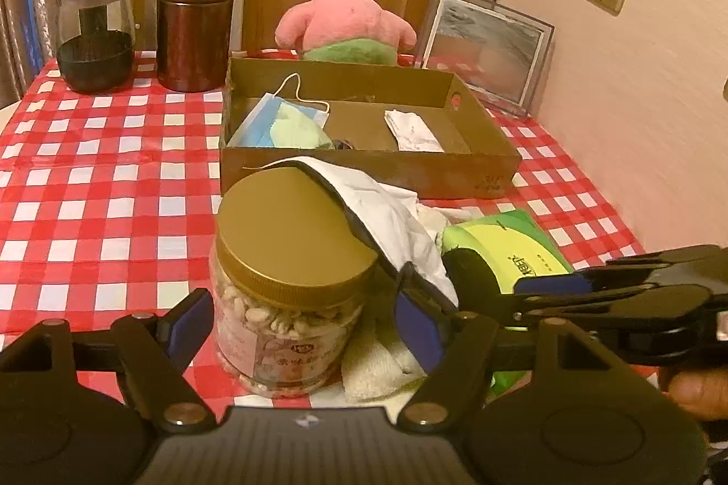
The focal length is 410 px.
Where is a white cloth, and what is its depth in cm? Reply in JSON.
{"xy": [406, 127], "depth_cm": 51.7}
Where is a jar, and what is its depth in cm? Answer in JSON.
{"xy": [290, 271], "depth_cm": 19.7}
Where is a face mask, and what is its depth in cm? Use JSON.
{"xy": [278, 122], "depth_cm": 48.9}
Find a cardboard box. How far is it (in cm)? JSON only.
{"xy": [477, 164], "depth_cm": 42.7}
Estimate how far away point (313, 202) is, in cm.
23.5
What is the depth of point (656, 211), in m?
0.410
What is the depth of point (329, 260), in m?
0.206
